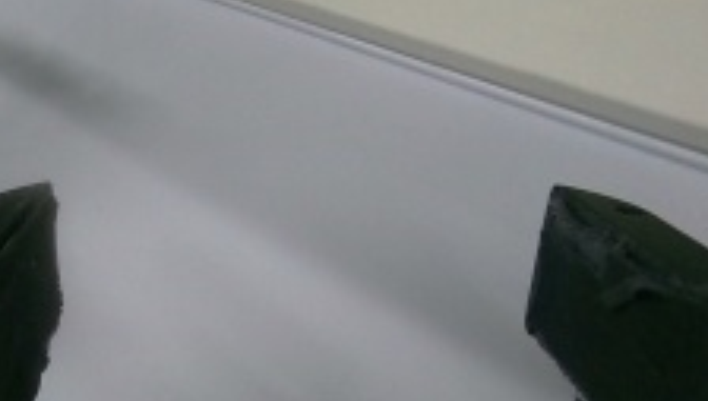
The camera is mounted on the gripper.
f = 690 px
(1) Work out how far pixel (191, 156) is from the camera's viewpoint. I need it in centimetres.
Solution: ~24.6 cm
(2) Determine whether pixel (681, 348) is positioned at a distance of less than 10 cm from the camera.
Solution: Yep
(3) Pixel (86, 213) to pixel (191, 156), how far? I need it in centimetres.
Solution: ~4.3 cm
